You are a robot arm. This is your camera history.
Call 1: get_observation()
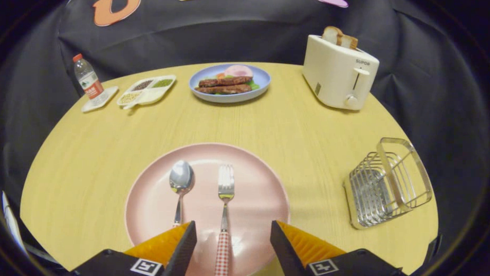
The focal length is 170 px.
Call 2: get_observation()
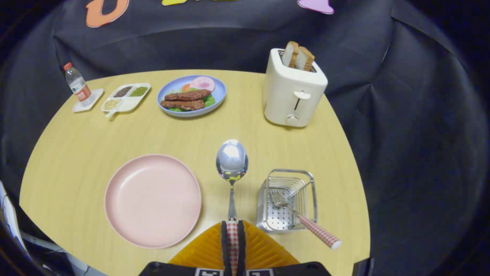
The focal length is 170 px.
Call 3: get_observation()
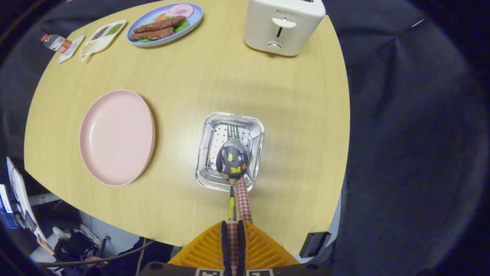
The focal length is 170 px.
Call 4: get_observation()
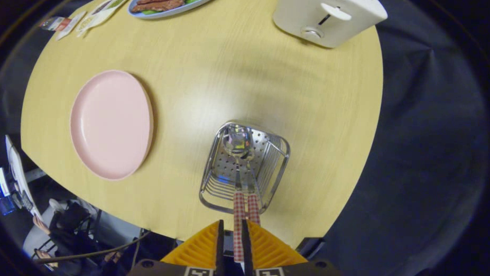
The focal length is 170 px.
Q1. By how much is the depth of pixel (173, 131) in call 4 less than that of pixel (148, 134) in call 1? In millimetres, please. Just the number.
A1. 46

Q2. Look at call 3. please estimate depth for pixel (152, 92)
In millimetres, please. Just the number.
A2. 297

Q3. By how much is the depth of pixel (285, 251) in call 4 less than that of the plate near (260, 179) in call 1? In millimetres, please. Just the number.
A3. 135

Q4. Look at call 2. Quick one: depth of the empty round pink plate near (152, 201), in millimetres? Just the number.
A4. 263

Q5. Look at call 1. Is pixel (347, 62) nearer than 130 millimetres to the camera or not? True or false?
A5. false

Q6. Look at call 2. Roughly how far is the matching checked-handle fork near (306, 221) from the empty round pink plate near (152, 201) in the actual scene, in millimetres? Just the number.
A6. 264

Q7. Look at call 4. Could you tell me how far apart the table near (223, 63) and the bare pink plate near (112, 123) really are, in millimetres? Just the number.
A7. 228

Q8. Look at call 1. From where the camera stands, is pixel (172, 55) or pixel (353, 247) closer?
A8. pixel (353, 247)

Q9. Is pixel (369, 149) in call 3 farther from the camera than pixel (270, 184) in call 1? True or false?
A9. true

